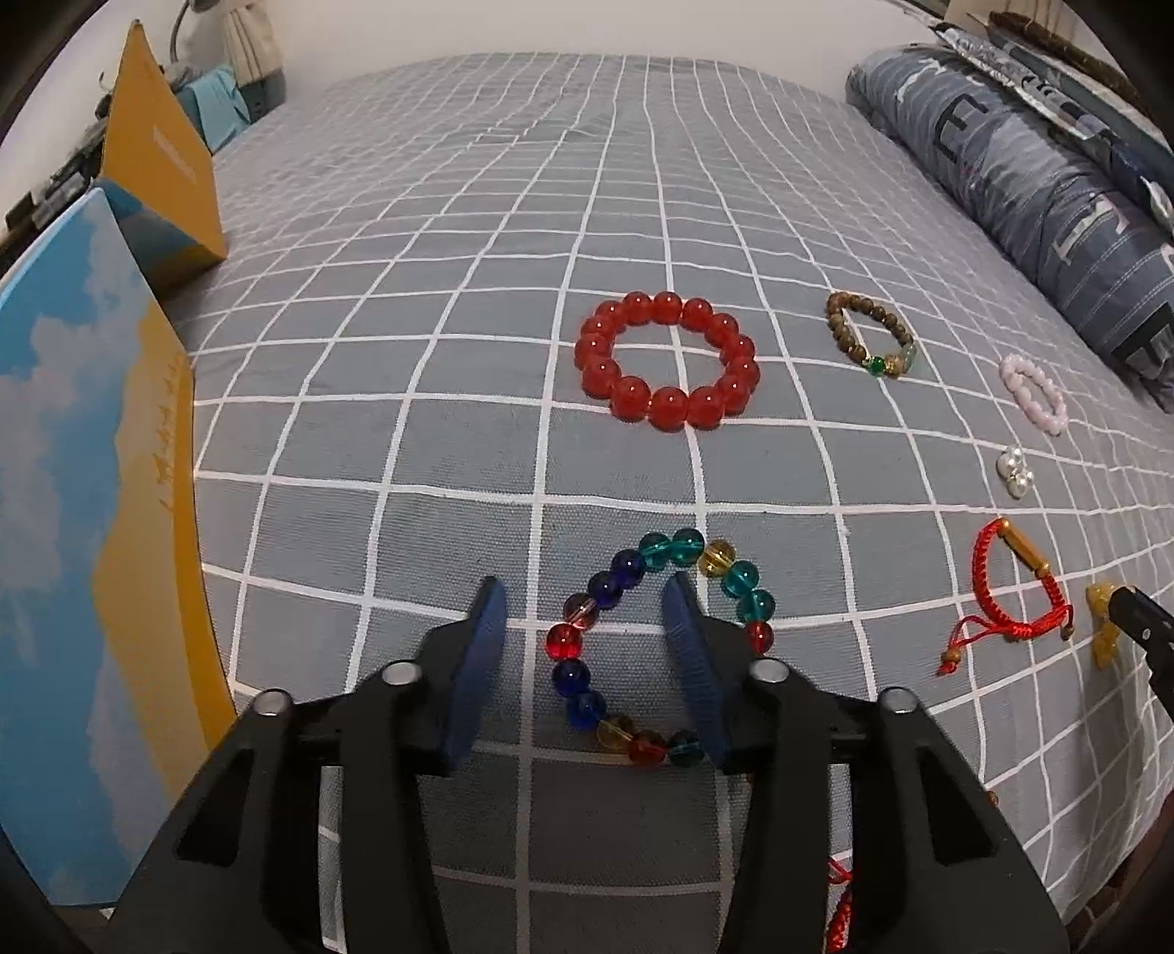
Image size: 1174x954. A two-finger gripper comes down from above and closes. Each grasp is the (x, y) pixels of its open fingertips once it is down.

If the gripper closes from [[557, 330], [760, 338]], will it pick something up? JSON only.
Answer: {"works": true}

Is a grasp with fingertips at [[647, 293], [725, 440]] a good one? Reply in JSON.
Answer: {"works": true}

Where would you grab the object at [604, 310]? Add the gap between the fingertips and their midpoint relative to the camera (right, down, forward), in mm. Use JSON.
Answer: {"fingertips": [[594, 303], [751, 430]], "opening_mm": 89, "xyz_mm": [32, -48, 168]}

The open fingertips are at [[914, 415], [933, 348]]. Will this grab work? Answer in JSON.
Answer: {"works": false, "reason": "misses"}

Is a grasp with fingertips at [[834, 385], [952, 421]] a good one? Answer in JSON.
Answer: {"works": false, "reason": "misses"}

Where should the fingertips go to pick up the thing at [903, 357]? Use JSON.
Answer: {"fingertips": [[797, 298], [936, 371]]}

